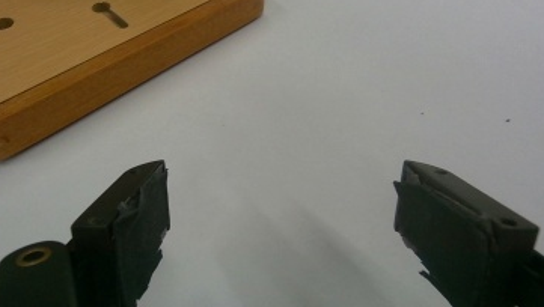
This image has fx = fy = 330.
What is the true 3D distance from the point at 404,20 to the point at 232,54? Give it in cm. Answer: 12 centimeters
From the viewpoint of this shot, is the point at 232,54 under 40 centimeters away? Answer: yes
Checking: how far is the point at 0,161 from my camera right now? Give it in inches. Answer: 5 inches
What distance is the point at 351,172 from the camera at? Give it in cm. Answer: 15 centimeters
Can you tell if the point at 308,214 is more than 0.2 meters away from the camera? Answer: no
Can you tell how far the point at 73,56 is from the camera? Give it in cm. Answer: 15 centimeters
